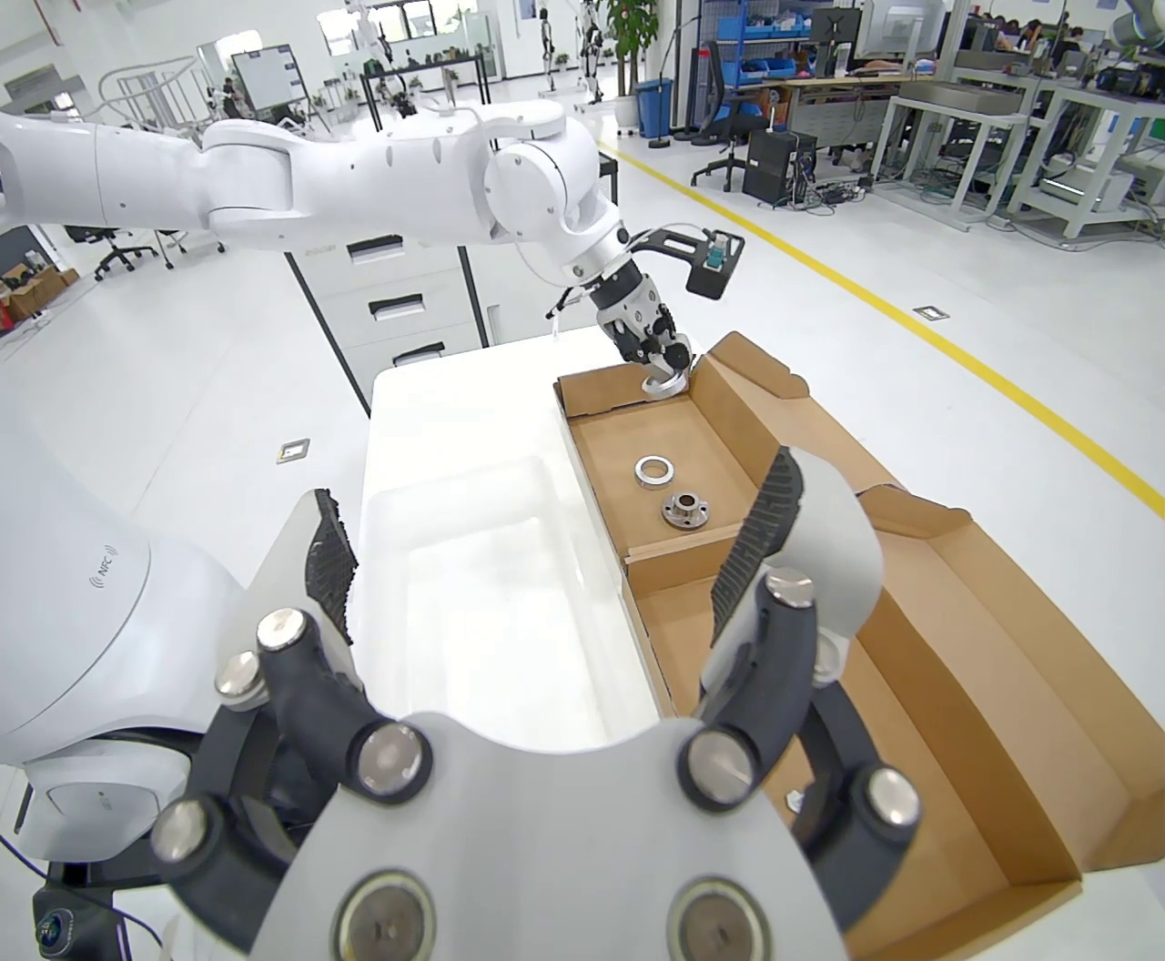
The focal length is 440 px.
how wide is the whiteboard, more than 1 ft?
Yep.
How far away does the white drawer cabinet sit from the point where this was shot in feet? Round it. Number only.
3
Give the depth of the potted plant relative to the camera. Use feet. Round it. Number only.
15
